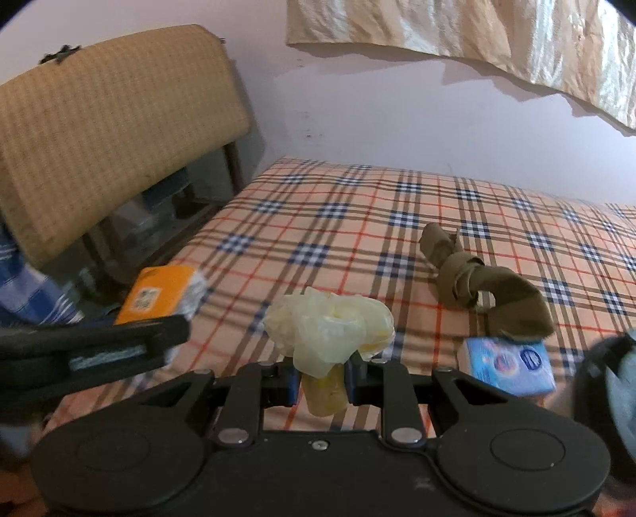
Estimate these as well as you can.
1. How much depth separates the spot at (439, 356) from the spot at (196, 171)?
About 0.949m further away.
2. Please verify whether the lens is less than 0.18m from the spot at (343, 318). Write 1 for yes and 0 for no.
1
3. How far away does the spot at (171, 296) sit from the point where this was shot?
Maybe 0.174m.
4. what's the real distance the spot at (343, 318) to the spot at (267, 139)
I get 1.076m.
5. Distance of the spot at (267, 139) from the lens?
It's 1.017m away.
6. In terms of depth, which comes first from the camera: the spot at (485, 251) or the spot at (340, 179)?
The spot at (485, 251) is closest.
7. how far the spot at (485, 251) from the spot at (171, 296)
approx 0.329m
